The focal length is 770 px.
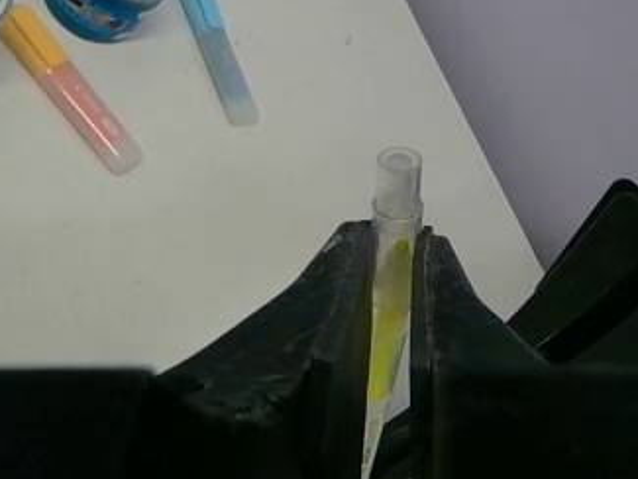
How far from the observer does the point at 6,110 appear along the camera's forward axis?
46.1cm

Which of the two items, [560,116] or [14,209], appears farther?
[560,116]

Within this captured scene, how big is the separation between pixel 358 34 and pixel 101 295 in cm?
36.6

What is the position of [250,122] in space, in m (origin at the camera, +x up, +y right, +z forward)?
(0.087, -0.050, 0.578)

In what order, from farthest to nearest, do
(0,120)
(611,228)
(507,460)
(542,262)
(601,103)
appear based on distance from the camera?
1. (542,262)
2. (601,103)
3. (0,120)
4. (611,228)
5. (507,460)

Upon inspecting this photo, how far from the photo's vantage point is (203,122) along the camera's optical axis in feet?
1.807

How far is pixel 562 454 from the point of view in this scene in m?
0.032

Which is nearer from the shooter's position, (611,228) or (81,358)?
(611,228)

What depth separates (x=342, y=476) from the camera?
83 millimetres

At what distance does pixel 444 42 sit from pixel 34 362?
0.551 m

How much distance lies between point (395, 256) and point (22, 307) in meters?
0.337

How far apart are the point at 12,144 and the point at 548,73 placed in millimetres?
509

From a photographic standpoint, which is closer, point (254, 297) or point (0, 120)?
point (0, 120)

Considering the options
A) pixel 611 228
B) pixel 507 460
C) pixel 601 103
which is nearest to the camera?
pixel 507 460

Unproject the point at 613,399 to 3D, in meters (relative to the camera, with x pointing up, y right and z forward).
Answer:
(-0.007, 0.013, 0.033)

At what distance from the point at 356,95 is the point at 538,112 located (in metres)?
0.214

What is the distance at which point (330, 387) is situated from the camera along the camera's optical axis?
0.078 meters

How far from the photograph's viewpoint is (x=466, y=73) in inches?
31.75

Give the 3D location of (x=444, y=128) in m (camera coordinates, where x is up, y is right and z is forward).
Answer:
(0.109, 0.123, 0.744)

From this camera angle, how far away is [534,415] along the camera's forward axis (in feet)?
0.109

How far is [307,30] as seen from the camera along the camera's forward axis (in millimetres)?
661

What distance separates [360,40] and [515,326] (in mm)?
524

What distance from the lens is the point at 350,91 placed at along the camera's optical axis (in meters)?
0.669
